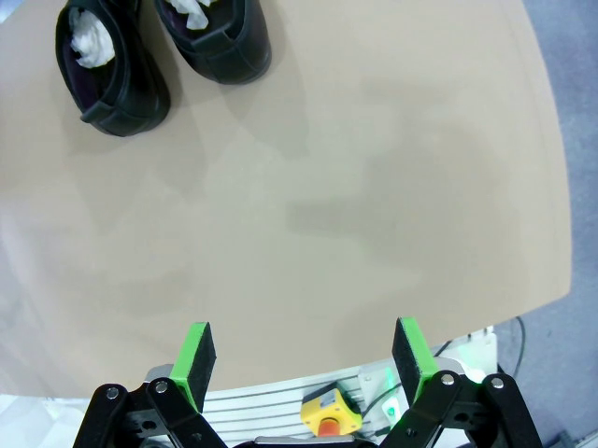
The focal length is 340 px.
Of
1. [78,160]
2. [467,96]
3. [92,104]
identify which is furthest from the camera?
[78,160]

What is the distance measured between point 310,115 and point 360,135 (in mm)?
49

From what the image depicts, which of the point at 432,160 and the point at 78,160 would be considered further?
the point at 78,160

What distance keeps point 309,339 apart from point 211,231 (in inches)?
6.17

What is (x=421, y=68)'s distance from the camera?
0.909 ft

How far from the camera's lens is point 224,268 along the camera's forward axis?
343 millimetres

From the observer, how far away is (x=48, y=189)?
0.33 m

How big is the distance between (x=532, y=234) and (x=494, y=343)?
26.4cm

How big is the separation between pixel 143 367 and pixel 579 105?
172.0cm

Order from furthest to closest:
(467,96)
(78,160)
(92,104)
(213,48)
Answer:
1. (78,160)
2. (467,96)
3. (92,104)
4. (213,48)

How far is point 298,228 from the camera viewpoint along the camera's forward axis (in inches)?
12.86

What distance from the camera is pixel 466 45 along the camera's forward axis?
0.27m

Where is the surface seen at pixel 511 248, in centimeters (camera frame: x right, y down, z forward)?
(23.0, 1.8, 31.7)

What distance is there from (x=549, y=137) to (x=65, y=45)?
1.605 feet

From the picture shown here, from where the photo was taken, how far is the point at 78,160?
0.32 meters

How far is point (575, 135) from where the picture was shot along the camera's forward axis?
1.06 metres

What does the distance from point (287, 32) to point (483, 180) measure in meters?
0.24

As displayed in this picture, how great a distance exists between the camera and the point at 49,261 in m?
0.36

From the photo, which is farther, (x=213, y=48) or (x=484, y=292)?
(x=484, y=292)

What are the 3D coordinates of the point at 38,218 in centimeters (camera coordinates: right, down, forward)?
(-33.6, -1.7, 34.6)

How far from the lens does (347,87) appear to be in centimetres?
28.8

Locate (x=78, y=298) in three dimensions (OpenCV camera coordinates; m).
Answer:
(-0.287, 0.087, 0.371)
